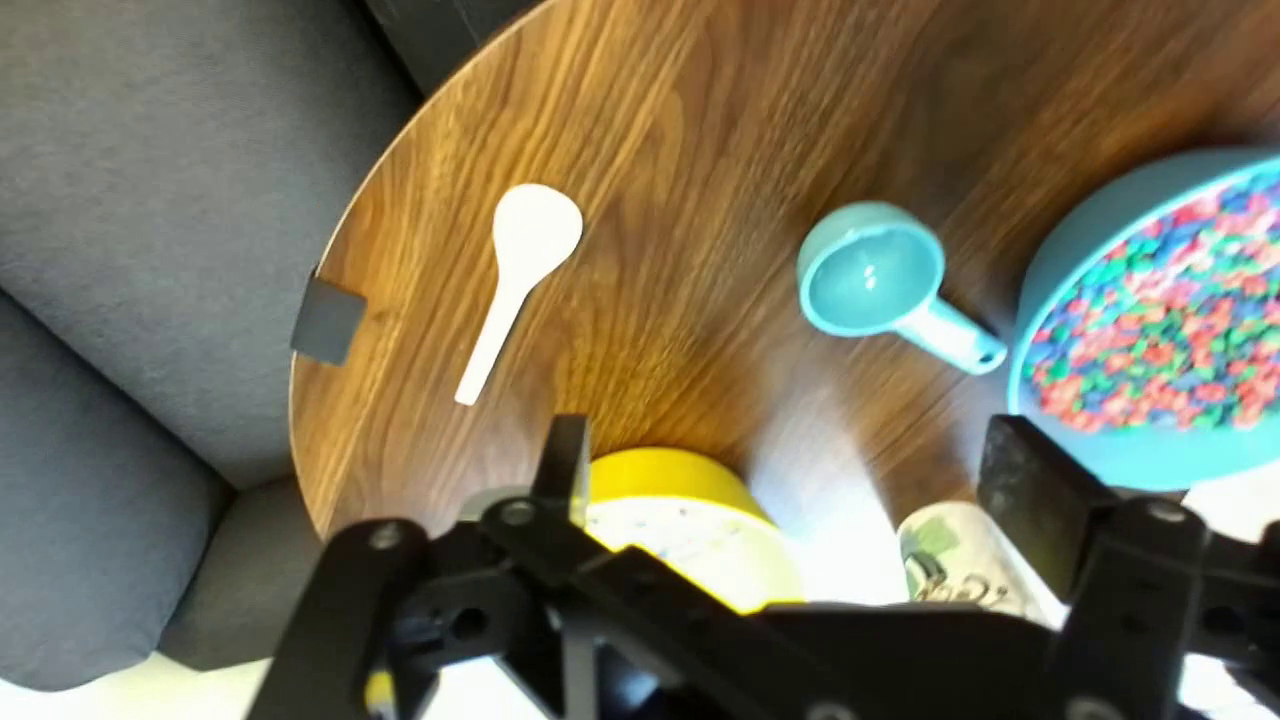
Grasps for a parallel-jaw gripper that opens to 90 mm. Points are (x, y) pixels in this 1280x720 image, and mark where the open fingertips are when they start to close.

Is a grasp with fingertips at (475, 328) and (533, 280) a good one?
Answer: No

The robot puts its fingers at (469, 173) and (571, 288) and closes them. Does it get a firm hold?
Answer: Yes

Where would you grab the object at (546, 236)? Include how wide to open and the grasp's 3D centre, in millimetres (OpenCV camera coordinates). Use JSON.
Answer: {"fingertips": [[475, 265], [550, 297]], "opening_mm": 38, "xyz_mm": [-63, -39, 351]}

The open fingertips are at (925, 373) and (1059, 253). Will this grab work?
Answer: No

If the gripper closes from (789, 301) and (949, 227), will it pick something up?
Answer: Yes

